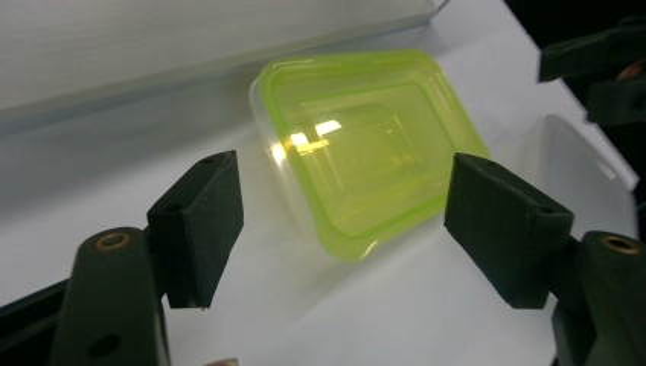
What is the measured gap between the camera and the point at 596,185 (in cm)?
25.9

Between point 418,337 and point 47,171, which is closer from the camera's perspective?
point 47,171

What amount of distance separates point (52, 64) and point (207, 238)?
5.74 inches

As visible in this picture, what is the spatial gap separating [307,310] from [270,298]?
0.075 ft

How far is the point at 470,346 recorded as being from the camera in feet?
0.754

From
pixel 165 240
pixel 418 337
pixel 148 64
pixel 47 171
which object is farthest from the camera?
pixel 418 337

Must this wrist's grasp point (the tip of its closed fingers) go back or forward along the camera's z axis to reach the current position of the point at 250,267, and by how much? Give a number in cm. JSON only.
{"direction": "forward", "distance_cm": 7.4}

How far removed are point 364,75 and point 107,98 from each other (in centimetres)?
15.7

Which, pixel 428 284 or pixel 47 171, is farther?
pixel 428 284

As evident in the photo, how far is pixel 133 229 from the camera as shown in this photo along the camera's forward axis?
0.244 feet

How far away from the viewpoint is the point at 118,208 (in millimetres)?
162

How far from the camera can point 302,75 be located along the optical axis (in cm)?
19.4

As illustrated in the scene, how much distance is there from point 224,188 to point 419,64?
0.636ft

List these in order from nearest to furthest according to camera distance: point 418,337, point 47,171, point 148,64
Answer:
1. point 47,171
2. point 148,64
3. point 418,337

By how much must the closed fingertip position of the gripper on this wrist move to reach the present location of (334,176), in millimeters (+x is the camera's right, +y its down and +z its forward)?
(3, 0, 116)

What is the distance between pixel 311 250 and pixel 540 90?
0.407 metres

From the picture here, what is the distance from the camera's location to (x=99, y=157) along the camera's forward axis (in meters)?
0.166

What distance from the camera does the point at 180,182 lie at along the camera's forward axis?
0.086 meters

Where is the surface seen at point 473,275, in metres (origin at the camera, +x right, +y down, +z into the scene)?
(0.117, 0.072, 0.256)

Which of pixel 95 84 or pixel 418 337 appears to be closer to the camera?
pixel 95 84

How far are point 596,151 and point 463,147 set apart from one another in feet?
0.468

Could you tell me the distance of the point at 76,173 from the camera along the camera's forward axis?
159mm

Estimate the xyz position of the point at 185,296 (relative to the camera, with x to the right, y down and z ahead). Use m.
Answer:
(-0.033, 0.027, 0.078)

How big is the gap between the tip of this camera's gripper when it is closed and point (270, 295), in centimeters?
10.4

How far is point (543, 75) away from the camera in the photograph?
9.06 inches

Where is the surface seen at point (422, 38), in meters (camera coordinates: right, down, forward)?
(0.104, -0.151, 0.344)

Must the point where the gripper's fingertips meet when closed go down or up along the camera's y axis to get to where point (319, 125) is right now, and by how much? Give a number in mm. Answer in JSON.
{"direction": "up", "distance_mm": 36}
